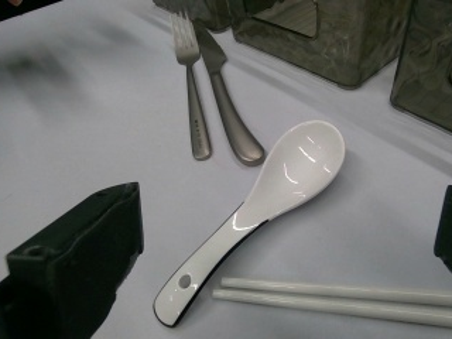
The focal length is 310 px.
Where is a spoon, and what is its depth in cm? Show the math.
Location: (305, 158)
Opposite edges: (154, 311), (337, 128)
Span in the image = √((337 - 154)² + (311 - 128)²) = 259 px
Real span ≈ 13.4 cm
Depth = focal length · real span / span in the image = 310 · 13.4 / 259 = 16.0 cm
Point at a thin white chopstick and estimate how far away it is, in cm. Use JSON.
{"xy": [451, 300], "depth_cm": 12.9}
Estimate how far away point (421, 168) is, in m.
0.176
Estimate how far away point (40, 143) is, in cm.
24.9
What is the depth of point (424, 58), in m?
0.176
